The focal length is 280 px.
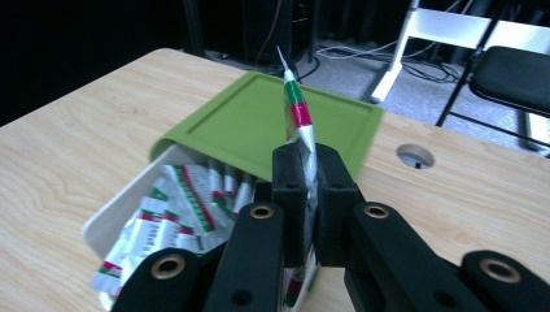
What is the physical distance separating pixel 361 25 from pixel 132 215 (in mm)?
2161

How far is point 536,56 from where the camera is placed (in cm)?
101.0

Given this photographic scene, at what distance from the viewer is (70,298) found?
9.75 inches

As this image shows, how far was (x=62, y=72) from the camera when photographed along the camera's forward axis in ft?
2.959

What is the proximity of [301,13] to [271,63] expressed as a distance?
38.3cm

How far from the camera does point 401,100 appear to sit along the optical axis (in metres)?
1.578

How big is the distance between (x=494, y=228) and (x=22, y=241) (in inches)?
19.69

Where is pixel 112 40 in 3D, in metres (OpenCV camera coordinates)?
(-0.601, -0.424, 1.037)

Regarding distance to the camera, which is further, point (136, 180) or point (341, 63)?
point (341, 63)

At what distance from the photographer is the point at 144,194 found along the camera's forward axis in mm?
207

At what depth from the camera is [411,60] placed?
1.949 metres

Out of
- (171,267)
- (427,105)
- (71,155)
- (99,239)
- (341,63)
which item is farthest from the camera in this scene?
(341,63)

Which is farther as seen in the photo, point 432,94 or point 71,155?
point 432,94

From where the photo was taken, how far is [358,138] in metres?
0.215

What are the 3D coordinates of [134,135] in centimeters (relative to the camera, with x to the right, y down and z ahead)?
(-20.5, -2.9, 41.1)

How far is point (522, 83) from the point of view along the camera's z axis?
874mm

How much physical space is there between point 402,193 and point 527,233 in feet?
0.424

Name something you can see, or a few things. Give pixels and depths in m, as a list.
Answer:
- white box (122, 211): 0.195 m
